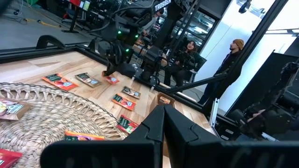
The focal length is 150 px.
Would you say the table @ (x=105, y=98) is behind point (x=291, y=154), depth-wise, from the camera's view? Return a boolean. True
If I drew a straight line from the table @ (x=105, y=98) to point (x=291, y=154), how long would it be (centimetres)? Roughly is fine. The distance is about 47 cm.
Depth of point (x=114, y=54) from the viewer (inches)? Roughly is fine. Approximately 20 in.
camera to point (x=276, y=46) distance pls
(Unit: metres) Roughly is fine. Its depth is about 2.58 m.
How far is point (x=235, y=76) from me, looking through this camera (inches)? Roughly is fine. Maybe 29 in.
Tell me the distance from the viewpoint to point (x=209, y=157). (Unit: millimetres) It's 41 mm away.
